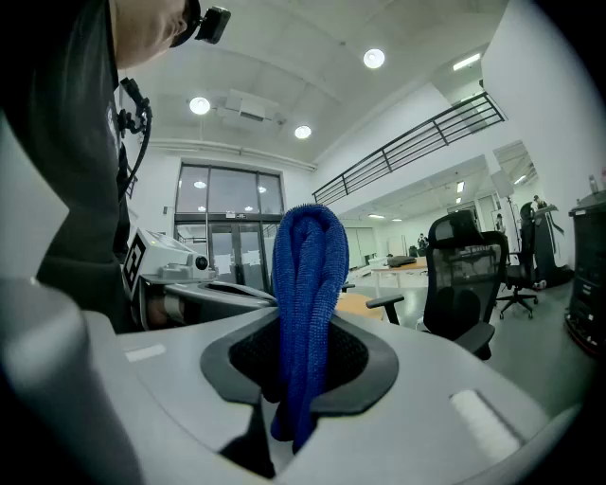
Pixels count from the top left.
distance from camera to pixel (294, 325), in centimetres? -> around 8.0 centimetres
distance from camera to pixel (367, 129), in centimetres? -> around 359.7 centimetres
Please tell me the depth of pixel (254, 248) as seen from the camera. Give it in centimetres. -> around 439.3 centimetres
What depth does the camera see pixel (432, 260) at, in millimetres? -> around 690 millimetres
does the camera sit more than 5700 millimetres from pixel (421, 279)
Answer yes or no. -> no
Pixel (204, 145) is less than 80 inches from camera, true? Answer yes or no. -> no
